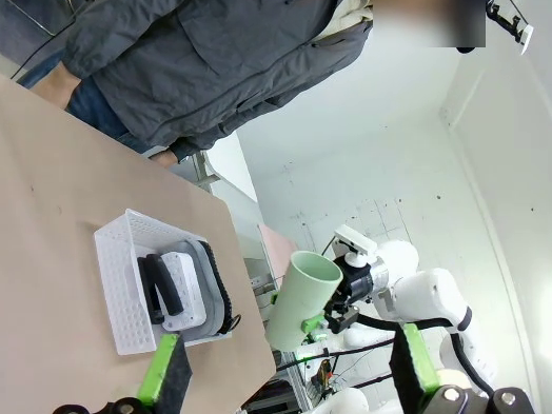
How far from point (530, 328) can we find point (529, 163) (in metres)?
1.587

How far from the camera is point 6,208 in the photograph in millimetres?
381

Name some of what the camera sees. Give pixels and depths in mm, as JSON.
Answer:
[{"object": "basket", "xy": [123, 300], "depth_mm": 499}, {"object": "grey pouch", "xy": [208, 292], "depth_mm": 682}]

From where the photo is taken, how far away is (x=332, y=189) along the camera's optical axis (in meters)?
4.148

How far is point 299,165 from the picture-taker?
4334mm

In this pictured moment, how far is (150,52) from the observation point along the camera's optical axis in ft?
2.085

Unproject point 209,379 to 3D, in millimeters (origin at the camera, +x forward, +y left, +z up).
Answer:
(711, 134, -349)

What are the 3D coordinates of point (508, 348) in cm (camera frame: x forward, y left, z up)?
(306.3, -227.8, -134.3)

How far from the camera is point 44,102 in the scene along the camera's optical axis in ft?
1.684

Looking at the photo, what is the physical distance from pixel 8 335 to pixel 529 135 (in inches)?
122.28

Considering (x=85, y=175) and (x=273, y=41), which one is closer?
(x=85, y=175)

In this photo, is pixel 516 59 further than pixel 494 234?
No

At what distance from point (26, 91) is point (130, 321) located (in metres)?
0.381

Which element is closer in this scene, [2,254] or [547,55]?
[2,254]

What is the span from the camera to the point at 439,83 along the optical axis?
10.994 feet

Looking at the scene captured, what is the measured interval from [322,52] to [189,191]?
0.503 meters

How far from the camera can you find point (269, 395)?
2538 mm

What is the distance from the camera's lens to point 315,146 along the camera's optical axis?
409.0cm
